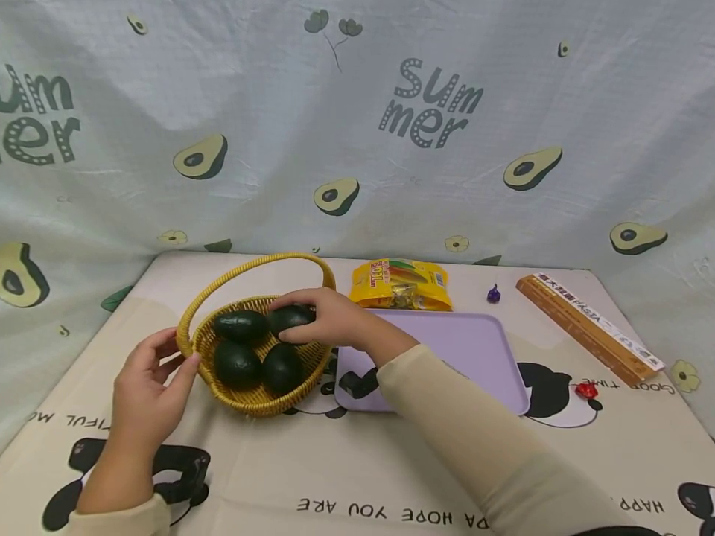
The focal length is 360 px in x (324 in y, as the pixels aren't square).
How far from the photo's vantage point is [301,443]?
494 mm

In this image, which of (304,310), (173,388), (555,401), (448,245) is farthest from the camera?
(448,245)

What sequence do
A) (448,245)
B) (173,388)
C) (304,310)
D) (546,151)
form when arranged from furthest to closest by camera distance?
(448,245)
(546,151)
(304,310)
(173,388)

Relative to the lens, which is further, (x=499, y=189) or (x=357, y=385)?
(x=499, y=189)

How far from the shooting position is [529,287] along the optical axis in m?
0.726

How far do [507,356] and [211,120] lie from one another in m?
0.647

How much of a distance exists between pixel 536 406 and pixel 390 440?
0.241 metres

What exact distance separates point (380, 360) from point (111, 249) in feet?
1.667

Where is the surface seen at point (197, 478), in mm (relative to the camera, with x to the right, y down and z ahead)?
(-189, 276, 423)

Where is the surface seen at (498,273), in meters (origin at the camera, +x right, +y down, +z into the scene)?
(0.320, 0.013, 0.807)

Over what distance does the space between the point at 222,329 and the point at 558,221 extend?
2.231 ft

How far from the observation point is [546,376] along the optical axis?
59.3cm

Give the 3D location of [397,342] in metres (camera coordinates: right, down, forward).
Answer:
(0.046, 0.096, 0.415)

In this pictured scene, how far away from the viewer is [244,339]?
1.869ft

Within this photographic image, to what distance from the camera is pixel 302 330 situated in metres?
0.436

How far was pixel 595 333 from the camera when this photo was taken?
632 millimetres

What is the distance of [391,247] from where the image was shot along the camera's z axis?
0.802m

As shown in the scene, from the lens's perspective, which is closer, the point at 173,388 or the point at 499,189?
the point at 173,388

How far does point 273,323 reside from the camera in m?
0.487

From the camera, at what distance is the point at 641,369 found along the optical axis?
57.3 cm

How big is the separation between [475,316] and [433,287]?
107 mm

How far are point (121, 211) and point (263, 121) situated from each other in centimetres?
28.6

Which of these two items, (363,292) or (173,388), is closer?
(173,388)
